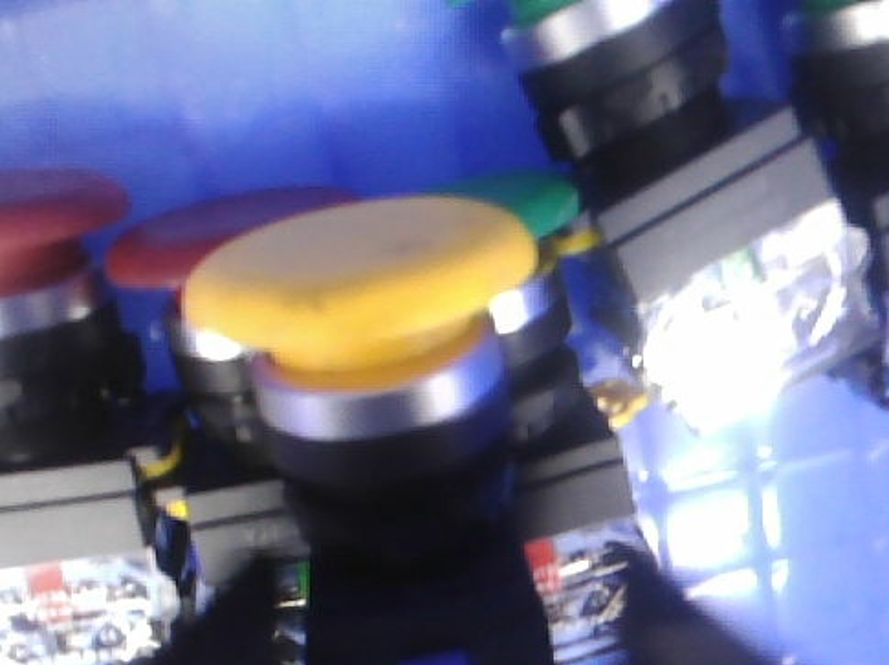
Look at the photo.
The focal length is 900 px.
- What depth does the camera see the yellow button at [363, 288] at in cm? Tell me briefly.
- In camera coordinates, the yellow button at [363, 288] has a depth of 8.6 cm.
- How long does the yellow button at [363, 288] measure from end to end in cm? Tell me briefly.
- Measured along its longest side, the yellow button at [363, 288] is about 3.6 cm.
